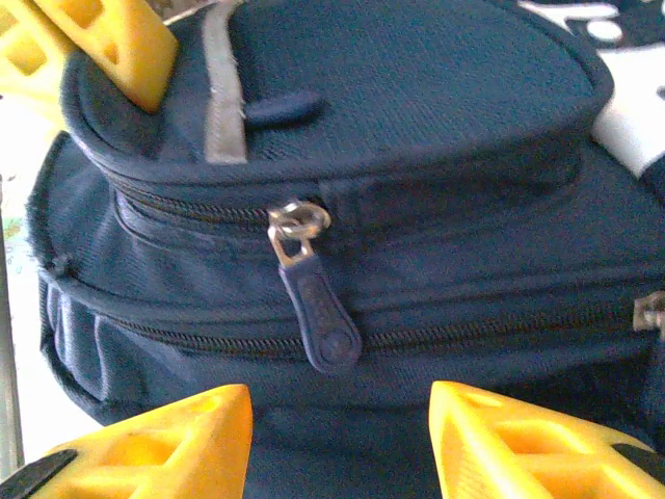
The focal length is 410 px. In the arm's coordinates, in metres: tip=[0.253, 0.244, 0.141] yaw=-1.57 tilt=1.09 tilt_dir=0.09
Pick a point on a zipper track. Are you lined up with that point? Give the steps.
Zipper track: at (615, 317)
Where the gripper would land if lowered straight down: (358, 435)
Error right in the image ≈ 0.073 m
Error up in the image ≈ 0.022 m
Image right, in the arm's axes = (cos(yaw), sin(yaw)) = (cos(-1.57), sin(-1.57)) = (0.001, -1.000)
Image up, in the arm's axes = (-sin(yaw), cos(yaw)) = (1.000, 0.001)
Move = error right × image right + error up × image up = 0.073 × (0.001, -1.000) + 0.022 × (1.000, 0.001) = (0.022, -0.073) m
Target = tip + move = (0.253, 0.244) + (0.022, -0.073) = (0.275, 0.171) m
Length of the move = √(0.022² + (-0.073)²) = 0.076 m
Lined up (within 0.02 m)? 0.076 ≥ 0.02, so no
